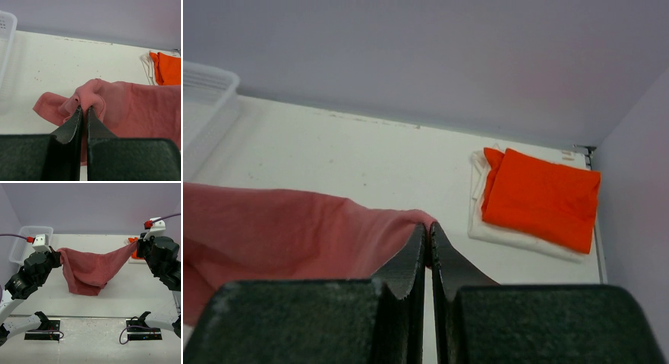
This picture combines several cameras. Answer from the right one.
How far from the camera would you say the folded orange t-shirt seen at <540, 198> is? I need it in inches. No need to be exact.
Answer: That's 25 in.
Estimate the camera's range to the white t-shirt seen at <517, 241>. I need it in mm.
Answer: It's 620 mm away.
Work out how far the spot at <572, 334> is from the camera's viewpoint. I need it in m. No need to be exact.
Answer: About 0.03 m from the camera.
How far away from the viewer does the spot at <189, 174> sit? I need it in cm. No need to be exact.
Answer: 66 cm from the camera.
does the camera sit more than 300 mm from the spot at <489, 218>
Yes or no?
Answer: Yes
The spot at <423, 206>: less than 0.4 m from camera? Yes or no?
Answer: No
